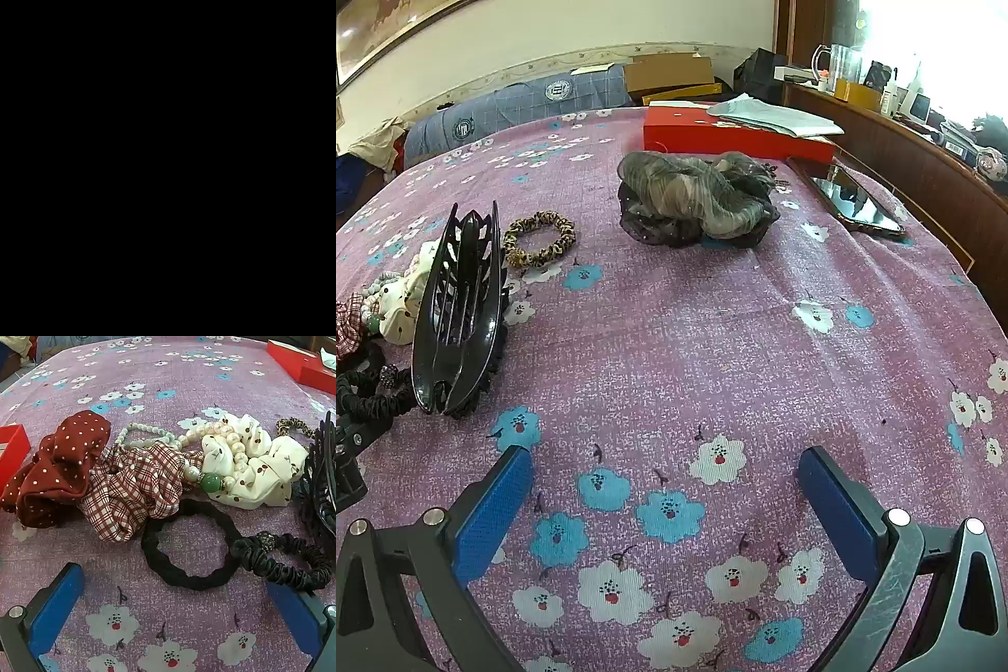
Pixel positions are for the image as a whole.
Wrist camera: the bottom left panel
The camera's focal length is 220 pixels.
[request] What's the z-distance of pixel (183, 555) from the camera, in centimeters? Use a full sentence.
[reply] The camera is separated from pixel (183, 555) by 11.9 centimeters.
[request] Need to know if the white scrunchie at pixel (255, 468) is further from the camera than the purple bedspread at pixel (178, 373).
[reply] No.
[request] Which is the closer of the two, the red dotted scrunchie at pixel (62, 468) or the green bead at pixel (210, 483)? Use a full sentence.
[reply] Of the red dotted scrunchie at pixel (62, 468) and the green bead at pixel (210, 483), the camera is closer to the red dotted scrunchie.
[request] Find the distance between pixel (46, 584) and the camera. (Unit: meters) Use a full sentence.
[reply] The estimated depth of pixel (46, 584) from the camera is 0.108 meters.
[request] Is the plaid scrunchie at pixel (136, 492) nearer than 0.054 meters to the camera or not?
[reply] No.
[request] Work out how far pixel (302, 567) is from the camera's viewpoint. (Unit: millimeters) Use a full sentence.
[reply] The distance between the lens and pixel (302, 567) is 108 millimeters.
